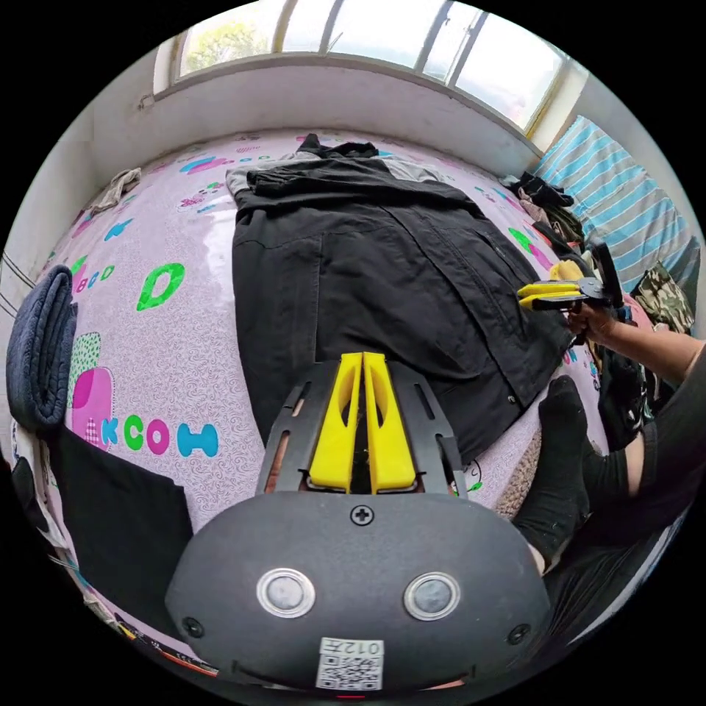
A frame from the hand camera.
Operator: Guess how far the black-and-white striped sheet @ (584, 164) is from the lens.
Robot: I don't see any black-and-white striped sheet in this image.
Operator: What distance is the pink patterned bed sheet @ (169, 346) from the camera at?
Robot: Looking through the camera, the pink patterned bed sheet @ (169, 346) is about 18.5 cm away.
